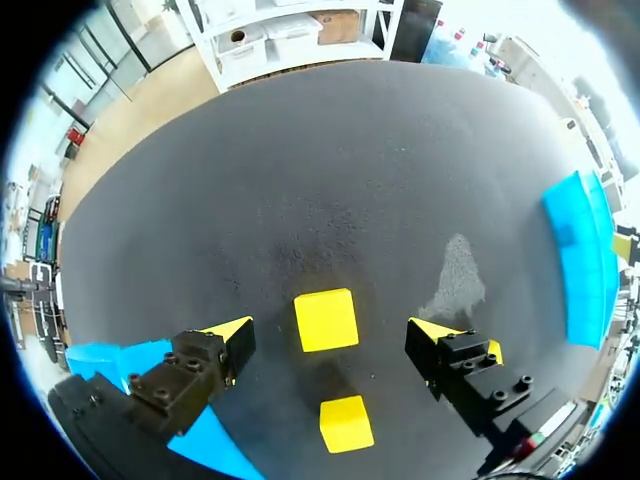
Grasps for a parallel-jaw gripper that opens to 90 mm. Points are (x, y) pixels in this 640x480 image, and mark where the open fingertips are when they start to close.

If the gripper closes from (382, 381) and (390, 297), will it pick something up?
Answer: No

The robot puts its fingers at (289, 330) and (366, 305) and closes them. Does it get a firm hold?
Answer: Yes

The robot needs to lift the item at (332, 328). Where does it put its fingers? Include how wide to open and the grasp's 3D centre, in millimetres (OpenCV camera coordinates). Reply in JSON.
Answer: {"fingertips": [[285, 320], [368, 308]], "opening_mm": 52, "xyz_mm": [-2, 44, 126]}

